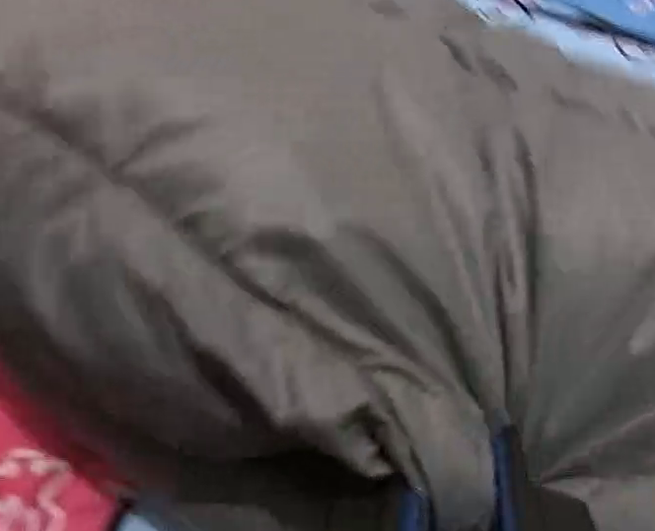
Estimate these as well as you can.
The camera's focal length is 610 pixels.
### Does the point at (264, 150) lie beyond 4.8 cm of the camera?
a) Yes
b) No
a) Yes

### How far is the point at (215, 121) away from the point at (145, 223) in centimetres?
2 cm

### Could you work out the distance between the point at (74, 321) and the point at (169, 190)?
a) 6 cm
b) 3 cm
b) 3 cm

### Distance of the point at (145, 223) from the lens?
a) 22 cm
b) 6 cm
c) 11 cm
c) 11 cm

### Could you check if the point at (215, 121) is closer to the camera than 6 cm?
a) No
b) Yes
a) No

